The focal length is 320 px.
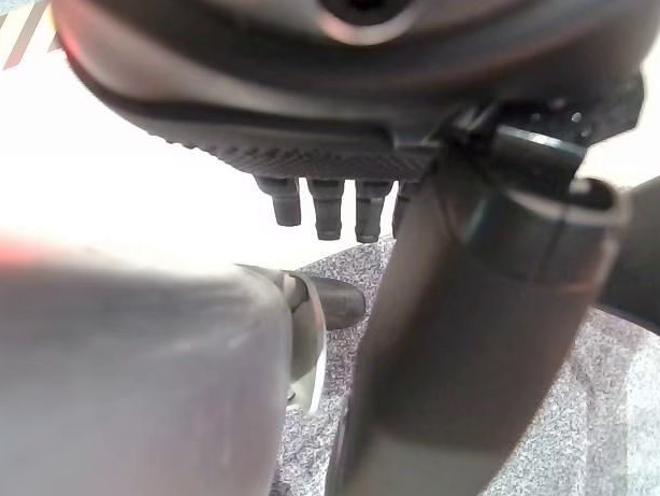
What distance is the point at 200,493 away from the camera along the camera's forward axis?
109mm

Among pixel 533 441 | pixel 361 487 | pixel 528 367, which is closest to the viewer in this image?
pixel 528 367

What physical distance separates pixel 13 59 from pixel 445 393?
28.46 inches

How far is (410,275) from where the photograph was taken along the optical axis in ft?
0.215

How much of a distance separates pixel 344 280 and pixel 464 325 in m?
0.430

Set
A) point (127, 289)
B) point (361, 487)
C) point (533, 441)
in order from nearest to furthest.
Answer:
point (361, 487), point (127, 289), point (533, 441)

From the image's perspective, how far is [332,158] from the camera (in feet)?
0.238

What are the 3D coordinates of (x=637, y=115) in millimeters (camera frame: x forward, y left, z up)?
(59, -57, 25)

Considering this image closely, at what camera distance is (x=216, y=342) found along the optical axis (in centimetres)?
13.3

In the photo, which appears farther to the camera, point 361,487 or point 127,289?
point 127,289

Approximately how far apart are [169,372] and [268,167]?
0.250ft

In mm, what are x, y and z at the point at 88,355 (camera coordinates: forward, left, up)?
(89, 64, -29)

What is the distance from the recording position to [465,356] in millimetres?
61

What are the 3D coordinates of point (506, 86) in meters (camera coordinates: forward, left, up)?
(0.050, -0.027, 0.025)

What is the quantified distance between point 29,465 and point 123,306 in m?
0.053

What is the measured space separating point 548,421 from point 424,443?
1.825 feet

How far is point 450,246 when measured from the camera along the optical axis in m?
0.057

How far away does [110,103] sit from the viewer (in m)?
0.065

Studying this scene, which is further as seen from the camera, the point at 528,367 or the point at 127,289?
the point at 127,289

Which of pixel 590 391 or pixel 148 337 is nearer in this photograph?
pixel 148 337

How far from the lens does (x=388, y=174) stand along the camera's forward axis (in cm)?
7.8

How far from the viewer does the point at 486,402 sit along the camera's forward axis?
0.209ft

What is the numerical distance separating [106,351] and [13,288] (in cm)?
2.7
